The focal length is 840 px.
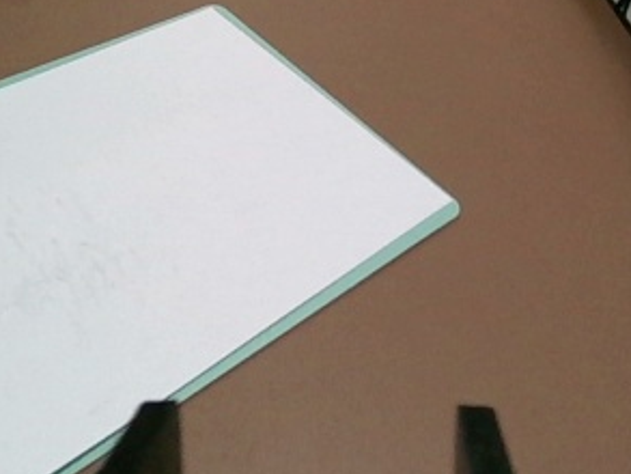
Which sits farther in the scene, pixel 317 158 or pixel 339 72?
pixel 339 72

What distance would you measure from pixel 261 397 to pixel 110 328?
0.236 feet

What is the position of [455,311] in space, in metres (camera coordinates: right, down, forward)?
(0.067, 0.035, 0.401)

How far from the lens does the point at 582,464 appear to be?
35.5 centimetres

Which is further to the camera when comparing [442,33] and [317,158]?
[442,33]

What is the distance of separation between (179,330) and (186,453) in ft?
0.18

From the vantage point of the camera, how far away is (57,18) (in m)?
0.51

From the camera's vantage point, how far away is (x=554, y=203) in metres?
0.46

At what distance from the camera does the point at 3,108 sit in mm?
454

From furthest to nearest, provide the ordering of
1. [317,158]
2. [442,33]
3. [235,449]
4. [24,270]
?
[442,33] → [317,158] → [24,270] → [235,449]

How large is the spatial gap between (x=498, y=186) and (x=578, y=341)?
0.10 m

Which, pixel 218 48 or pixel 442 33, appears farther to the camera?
pixel 442 33

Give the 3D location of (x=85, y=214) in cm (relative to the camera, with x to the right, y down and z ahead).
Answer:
(-11.0, -1.2, 41.2)

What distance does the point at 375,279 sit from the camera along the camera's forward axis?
1.339 feet

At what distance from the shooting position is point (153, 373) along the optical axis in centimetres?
36.0

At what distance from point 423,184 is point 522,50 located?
0.523 feet

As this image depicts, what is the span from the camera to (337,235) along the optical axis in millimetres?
421

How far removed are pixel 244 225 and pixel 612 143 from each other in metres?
0.23

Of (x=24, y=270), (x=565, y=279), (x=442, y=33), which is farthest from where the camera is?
(x=442, y=33)

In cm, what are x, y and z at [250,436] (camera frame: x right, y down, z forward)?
(-2.5, 7.9, 34.9)

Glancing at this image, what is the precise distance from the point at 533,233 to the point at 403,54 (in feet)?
0.52

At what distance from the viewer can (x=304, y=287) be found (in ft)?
1.30

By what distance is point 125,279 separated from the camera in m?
0.39
